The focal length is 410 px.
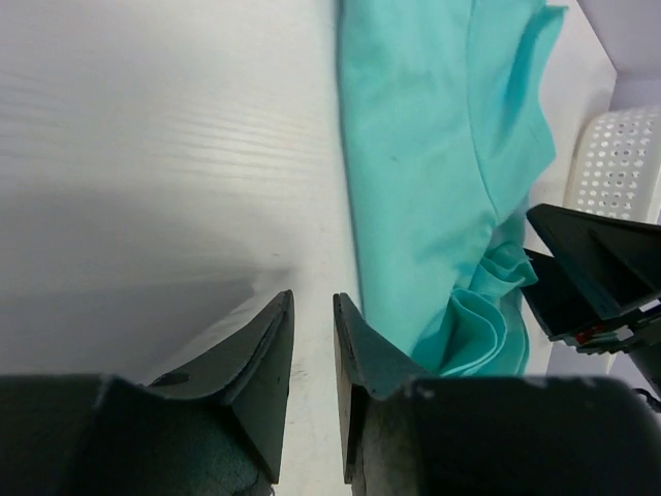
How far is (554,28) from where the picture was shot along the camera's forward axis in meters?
0.27

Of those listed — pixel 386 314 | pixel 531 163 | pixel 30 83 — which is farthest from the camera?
pixel 531 163

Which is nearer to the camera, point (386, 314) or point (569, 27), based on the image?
point (386, 314)

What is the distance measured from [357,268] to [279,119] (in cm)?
8.5

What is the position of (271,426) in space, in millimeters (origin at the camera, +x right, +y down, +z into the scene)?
(-13, 40, 93)

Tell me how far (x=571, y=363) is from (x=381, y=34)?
75.7 centimetres

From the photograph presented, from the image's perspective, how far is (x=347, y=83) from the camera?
6.24 inches

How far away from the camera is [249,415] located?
68 mm

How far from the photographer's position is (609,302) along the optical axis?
221mm

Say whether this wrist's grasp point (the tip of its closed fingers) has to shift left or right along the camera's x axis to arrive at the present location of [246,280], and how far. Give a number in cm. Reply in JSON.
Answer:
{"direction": "left", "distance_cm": 2.5}

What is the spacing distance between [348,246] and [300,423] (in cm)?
8.8

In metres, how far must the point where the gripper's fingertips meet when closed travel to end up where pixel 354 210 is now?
0.05

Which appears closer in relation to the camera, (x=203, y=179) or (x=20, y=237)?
(x=20, y=237)

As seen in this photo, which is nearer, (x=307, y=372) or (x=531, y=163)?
(x=307, y=372)

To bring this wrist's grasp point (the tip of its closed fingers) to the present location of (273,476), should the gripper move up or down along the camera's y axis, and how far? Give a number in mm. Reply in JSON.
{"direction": "down", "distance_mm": 36}

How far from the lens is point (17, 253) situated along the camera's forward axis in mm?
95

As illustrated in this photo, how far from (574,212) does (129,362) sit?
254 millimetres

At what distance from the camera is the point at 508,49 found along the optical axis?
24.1 centimetres

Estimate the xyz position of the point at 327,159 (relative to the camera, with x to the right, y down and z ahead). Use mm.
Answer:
(0, -38, 167)

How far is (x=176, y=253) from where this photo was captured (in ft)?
0.41

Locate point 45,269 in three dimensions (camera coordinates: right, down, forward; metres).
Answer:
(-0.070, 0.004, 0.100)

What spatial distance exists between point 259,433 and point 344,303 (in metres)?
0.06

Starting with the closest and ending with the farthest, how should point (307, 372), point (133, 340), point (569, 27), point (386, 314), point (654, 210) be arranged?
point (133, 340) < point (307, 372) < point (386, 314) < point (569, 27) < point (654, 210)

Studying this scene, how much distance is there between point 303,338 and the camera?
0.595 ft

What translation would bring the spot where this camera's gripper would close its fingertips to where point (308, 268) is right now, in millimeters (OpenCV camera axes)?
(-4, -11, 24)

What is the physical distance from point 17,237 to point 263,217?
0.07 meters

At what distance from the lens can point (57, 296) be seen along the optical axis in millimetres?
103
